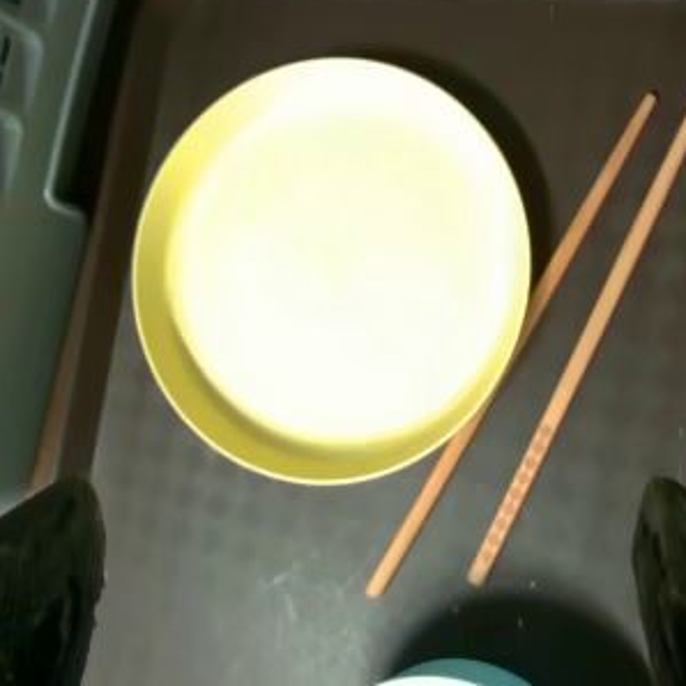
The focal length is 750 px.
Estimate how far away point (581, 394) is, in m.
0.30
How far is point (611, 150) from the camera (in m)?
0.31
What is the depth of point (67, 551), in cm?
8.8
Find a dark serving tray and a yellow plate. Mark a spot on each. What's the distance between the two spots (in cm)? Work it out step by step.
Dark serving tray: pixel (546, 33), depth ≈ 32.1 cm
Yellow plate: pixel (332, 263), depth ≈ 34.1 cm
Difference in the image plane ≈ 13.6 cm
Depth difference = 34.1 - 32.1 = 2.0 cm
Distance = sqrt(difference in the image plane^2 + depth difference^2) = sqrt(13.6^2 + 2.0^2) = 13.7 cm
